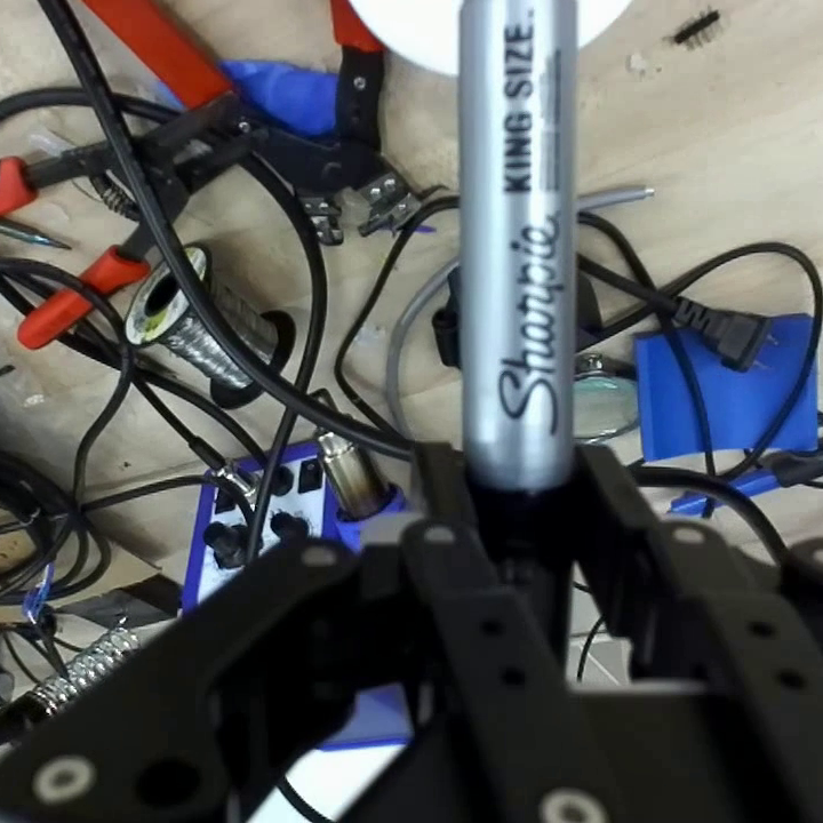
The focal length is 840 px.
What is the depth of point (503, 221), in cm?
14.2
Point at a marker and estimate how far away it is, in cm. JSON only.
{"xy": [520, 264], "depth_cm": 14.3}
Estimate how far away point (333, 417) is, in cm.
31.3
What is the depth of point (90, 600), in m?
0.658
